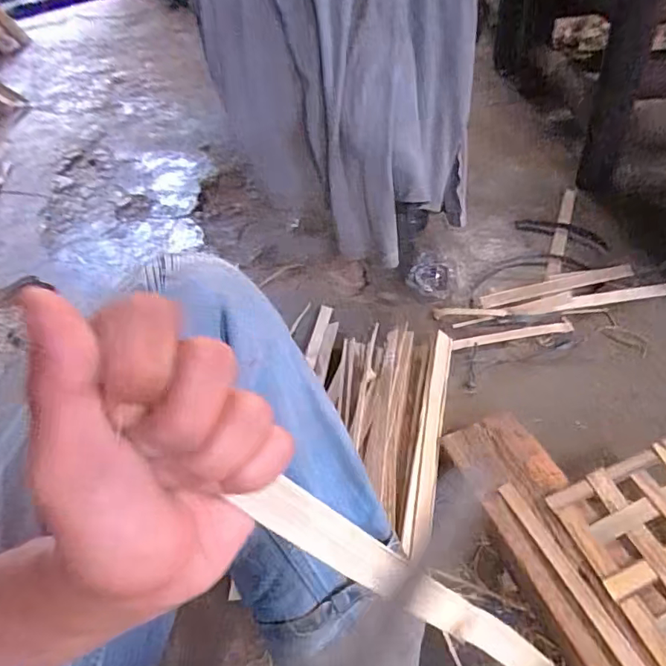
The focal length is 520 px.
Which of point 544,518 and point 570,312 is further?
point 570,312

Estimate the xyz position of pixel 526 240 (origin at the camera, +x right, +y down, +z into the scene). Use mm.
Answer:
(389, -179, 1013)

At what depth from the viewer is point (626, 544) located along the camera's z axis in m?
0.52

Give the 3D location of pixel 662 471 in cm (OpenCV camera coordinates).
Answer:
(39.2, 16.5, 56.3)

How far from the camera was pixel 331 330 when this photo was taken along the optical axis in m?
0.92

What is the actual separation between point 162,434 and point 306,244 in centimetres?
100.2

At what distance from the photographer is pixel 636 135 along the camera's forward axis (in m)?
1.10

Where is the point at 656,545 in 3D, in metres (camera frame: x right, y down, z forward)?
(0.352, 0.231, 0.510)

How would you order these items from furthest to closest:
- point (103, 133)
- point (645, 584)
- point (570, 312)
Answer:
1. point (103, 133)
2. point (570, 312)
3. point (645, 584)

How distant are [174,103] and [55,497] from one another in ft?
5.62

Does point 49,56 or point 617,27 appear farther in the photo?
point 49,56

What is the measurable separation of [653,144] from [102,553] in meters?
1.29

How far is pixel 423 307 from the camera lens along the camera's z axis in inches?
36.02

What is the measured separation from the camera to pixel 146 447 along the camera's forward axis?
0.18 meters

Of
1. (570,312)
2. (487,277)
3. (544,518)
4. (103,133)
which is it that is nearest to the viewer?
(544,518)

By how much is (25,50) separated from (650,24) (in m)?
2.10

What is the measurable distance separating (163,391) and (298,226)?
100.5 cm

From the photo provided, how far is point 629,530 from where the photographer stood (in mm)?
527

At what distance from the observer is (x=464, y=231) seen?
3.471ft

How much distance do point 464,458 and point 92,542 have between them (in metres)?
0.56

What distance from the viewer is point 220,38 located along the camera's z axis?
31.55 inches

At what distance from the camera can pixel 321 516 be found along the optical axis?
231mm

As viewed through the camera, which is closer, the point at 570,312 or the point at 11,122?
the point at 570,312
